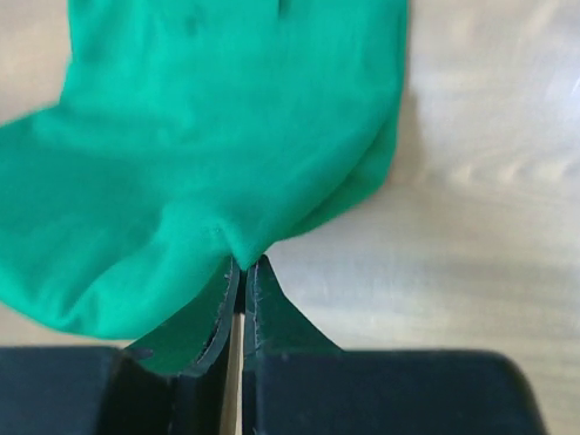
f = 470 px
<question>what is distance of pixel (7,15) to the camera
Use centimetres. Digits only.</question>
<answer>37.6</answer>
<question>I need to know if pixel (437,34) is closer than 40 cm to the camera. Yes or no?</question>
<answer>Yes</answer>
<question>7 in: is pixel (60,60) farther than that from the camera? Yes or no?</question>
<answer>Yes</answer>
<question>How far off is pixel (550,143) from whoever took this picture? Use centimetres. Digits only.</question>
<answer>22.2</answer>
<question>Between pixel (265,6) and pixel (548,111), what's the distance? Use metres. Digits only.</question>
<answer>0.160</answer>
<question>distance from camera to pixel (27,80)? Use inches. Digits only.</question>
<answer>14.6</answer>
